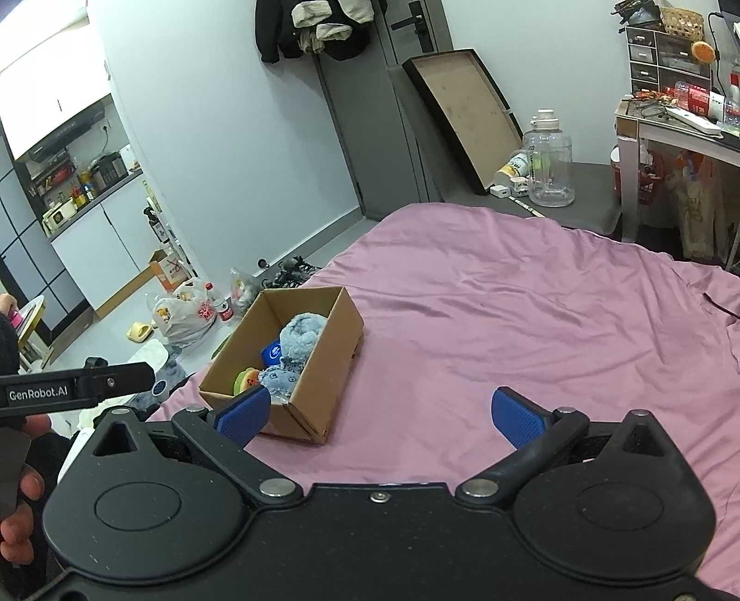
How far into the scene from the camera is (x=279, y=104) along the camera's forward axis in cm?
135.2

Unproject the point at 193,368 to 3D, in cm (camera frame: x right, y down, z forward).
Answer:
(-79.0, 27.0, 130.0)

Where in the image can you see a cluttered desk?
[671, 116]

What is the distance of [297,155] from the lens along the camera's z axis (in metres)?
1.52

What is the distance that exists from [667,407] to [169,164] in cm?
161.2

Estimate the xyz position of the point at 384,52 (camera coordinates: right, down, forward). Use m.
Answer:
(0.017, -1.001, 1.111)

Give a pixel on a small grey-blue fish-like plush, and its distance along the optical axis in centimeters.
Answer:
[278,379], 39.4 centimeters

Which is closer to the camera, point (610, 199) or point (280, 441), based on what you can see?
point (280, 441)

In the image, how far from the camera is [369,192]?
5.822 feet

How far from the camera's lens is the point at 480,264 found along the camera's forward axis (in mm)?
561

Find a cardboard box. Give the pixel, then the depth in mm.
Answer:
(324, 365), 400 mm

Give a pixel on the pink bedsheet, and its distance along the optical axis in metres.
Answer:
[509,315], 0.462 metres

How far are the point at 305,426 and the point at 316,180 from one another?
1.50m

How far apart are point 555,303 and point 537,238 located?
0.587 feet

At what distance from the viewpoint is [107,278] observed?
76.93 inches

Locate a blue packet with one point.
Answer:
(273,352)

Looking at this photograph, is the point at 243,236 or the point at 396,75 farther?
the point at 243,236

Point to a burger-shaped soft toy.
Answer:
(246, 379)

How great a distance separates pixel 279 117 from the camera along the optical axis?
1.38 metres

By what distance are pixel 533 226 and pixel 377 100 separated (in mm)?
1069

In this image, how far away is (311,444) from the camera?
396 mm

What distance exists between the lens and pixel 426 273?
1.934 ft

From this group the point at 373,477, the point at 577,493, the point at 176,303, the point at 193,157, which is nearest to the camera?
the point at 577,493
